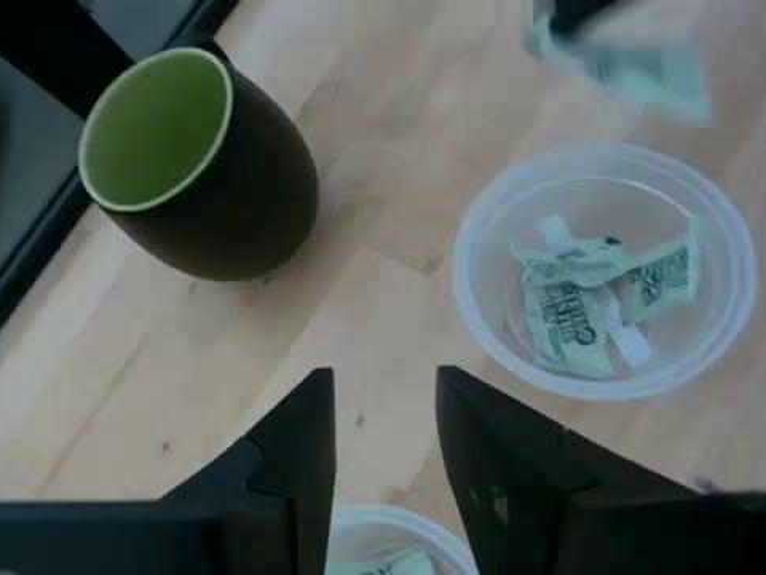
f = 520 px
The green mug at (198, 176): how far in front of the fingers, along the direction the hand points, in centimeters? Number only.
12.2
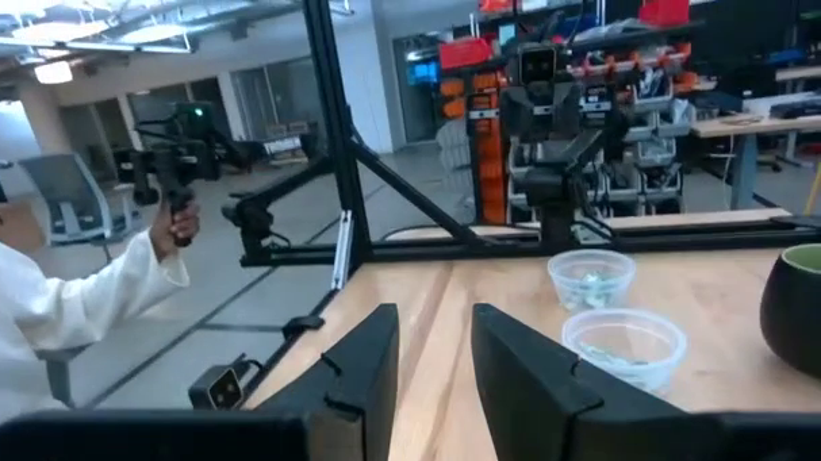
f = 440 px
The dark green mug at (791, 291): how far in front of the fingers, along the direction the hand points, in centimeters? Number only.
24.9
